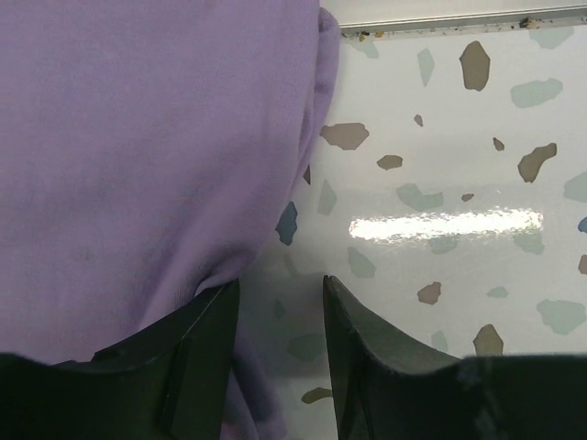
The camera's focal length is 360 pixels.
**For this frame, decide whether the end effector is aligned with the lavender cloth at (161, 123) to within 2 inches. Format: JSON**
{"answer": false}

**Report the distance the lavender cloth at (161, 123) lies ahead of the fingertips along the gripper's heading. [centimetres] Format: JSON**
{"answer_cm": 4.8}

